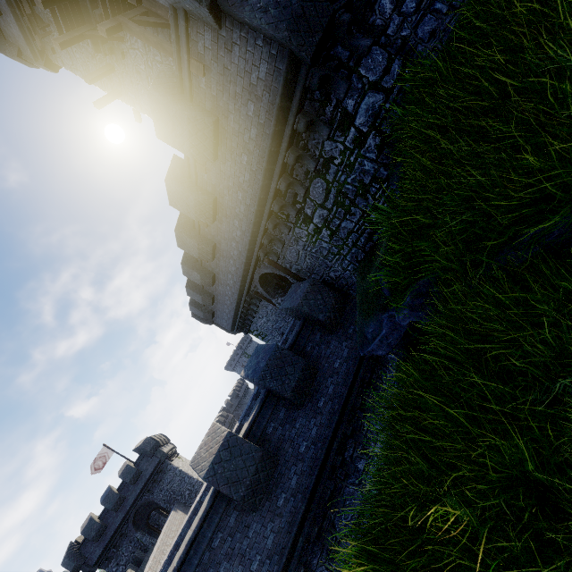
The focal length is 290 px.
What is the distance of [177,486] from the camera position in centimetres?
3142

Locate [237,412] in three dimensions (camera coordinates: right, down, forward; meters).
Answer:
(-12.87, 33.41, 75.56)

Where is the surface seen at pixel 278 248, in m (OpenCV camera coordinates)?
(-0.31, -1.56, 11.71)

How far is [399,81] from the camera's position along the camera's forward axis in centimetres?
586

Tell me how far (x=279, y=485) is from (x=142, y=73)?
18.3 m

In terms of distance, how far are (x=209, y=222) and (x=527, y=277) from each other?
32.8ft

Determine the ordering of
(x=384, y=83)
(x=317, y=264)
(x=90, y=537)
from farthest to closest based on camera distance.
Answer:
1. (x=90, y=537)
2. (x=317, y=264)
3. (x=384, y=83)

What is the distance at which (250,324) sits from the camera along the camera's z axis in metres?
20.9

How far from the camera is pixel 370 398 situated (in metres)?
10.8

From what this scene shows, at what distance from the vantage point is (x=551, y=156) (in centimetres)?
256

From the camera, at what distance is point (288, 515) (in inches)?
327

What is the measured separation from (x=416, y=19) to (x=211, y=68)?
14.7ft

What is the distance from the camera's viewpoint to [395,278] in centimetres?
479

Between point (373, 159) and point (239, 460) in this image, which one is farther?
point (239, 460)

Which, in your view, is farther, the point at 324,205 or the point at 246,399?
the point at 246,399

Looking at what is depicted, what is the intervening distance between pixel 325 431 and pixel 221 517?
12.5ft

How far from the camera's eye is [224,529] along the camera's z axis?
7.84 meters

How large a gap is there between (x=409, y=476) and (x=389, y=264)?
11.8ft

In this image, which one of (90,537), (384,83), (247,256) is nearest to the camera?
(384,83)

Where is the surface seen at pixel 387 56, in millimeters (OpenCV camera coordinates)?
(2132, -4819, 6012)

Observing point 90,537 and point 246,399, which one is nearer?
point 90,537

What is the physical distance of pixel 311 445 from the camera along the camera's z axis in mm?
9211

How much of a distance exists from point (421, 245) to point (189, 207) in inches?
347
